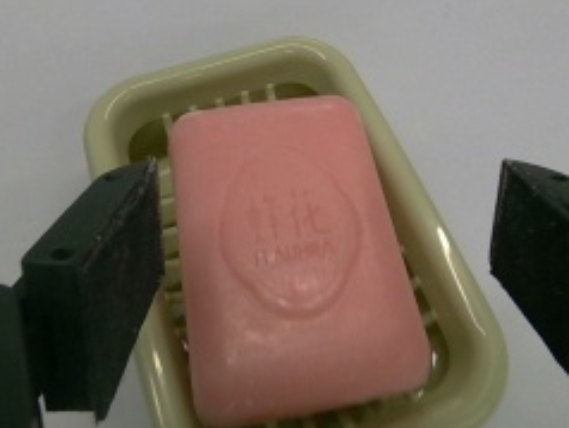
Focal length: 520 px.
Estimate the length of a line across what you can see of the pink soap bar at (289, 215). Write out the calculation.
Actual size ≈ 7.3 cm
Endpoints: (273, 103), (317, 411)
Size in the image = √((317 − 273)² + (411 − 103)²) = 311 px
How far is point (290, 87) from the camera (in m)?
0.172
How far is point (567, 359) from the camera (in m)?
0.079
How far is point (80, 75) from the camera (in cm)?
19.9
